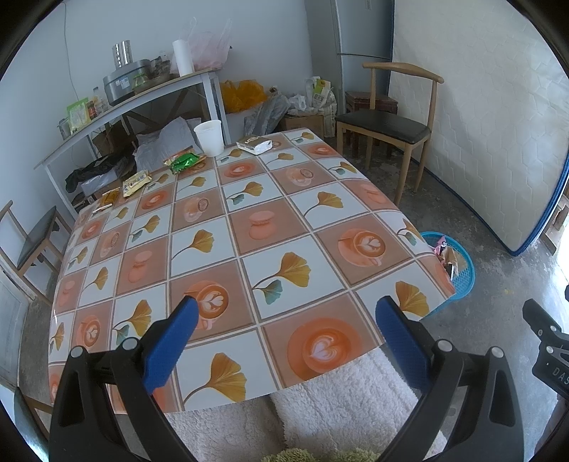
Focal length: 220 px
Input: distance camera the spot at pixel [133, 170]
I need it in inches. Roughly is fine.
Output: Its depth is about 43 in.
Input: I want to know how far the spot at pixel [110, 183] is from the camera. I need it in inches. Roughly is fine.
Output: Its depth is about 38 in.
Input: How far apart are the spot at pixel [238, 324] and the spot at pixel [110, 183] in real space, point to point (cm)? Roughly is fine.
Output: Best guess: 133 cm.
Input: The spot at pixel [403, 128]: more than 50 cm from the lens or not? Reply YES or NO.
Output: YES
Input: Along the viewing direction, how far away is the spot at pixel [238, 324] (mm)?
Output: Depth: 205 mm.
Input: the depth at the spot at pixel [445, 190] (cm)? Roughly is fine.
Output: The camera is 109 cm from the spot at pixel [445, 190].
